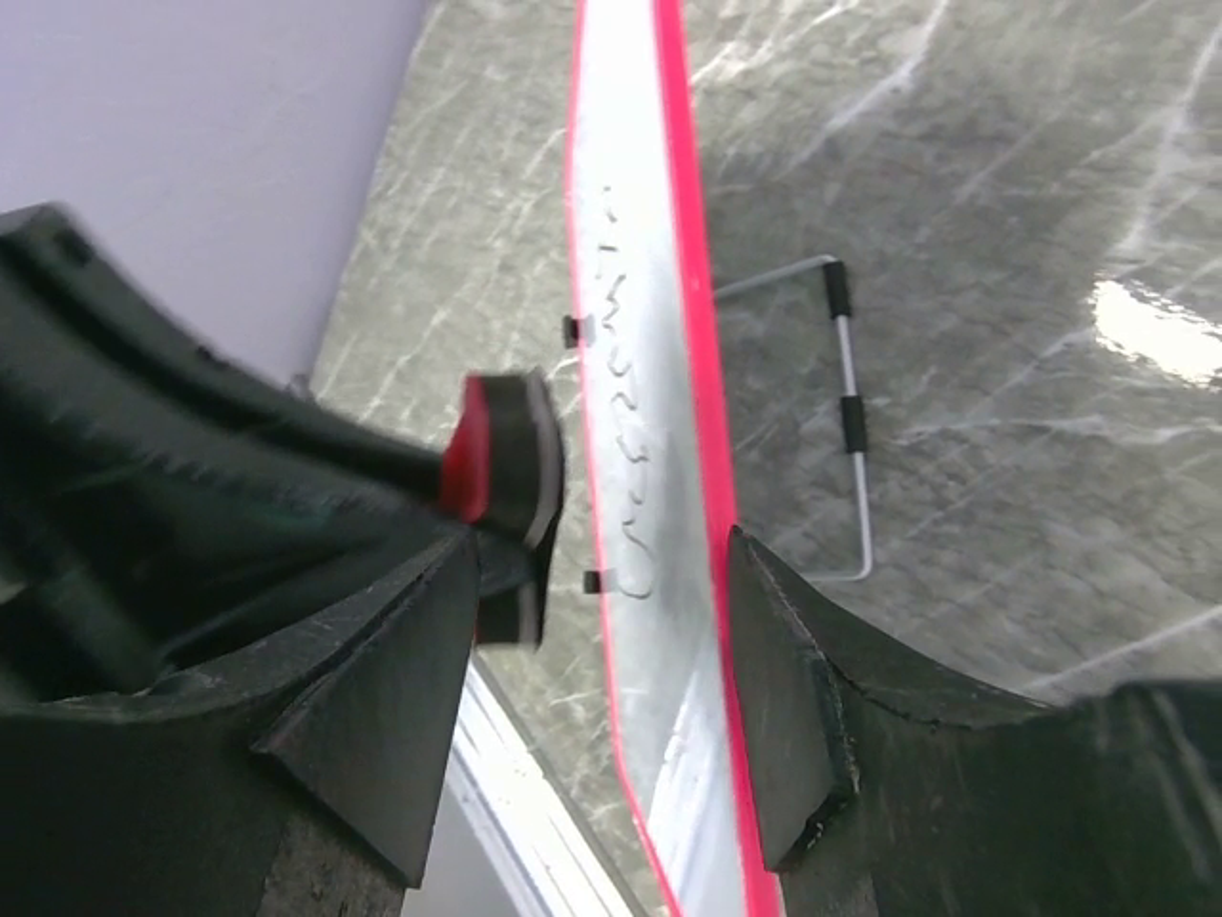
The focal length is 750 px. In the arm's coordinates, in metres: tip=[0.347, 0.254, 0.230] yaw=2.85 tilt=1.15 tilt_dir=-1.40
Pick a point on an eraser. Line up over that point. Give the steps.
Eraser: pixel (503, 469)
Spot straight below the gripper: (995, 530)
Gap right in the image ≈ -0.016 m
Gap up in the image ≈ 0.015 m
Image right, in the arm's axes = (cos(yaw), sin(yaw)) = (cos(2.85), sin(2.85)) = (-0.958, 0.287)
Image up, in the arm's axes = (-sin(yaw), cos(yaw)) = (-0.287, -0.958)
Move = gap right × image right + gap up × image up = -0.016 × (-0.958, 0.287) + 0.015 × (-0.287, -0.958) = (0.011, -0.019) m
Goal = tip + move = (0.347, 0.254) + (0.011, -0.019) = (0.358, 0.235) m
Length of the move = √(0.011² + (-0.019)²) = 0.022 m
Lined up before moving (within 0.02 m)? 0.022 ≥ 0.02, so no
